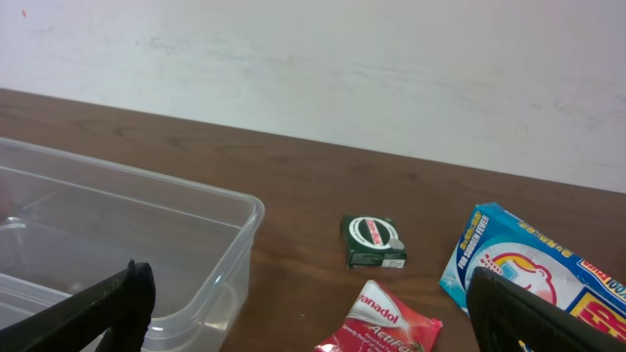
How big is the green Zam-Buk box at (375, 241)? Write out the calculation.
Actual size ≈ 6.2 cm
Endpoints: (345, 240), (401, 242)
Size in the image = √((401 - 345)² + (242 - 240)²) = 56 px
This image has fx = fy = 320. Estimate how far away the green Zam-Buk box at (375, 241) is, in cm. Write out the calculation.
Depth = focal length × actual size / size in the image = 320 × 6.2 / 56 = 35.4 cm
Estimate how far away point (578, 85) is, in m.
0.49
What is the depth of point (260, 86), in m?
0.59
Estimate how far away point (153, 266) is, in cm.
31.4
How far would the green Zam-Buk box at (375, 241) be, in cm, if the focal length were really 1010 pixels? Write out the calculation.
Depth = focal length × actual size / size in the image = 1010 × 6.2 / 56 = 111.8 cm
